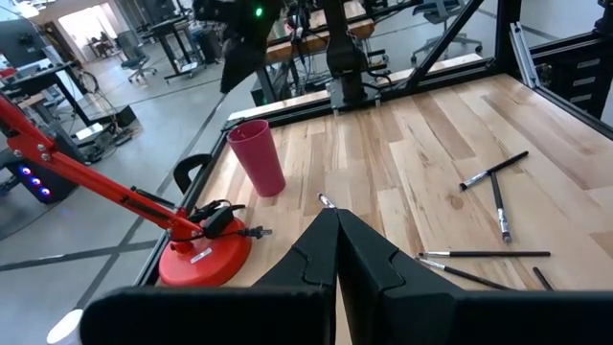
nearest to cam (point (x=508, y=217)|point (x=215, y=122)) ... point (x=508, y=217)
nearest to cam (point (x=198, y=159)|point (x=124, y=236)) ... point (x=198, y=159)
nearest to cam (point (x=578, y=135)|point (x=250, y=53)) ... point (x=250, y=53)
